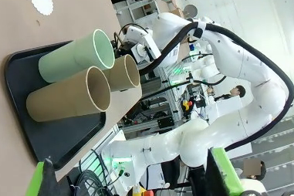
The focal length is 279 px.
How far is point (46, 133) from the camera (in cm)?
59.2
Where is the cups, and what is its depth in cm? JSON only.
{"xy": [76, 58], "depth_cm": 57.5}
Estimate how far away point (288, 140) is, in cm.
476.4
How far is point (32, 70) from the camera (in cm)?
61.1
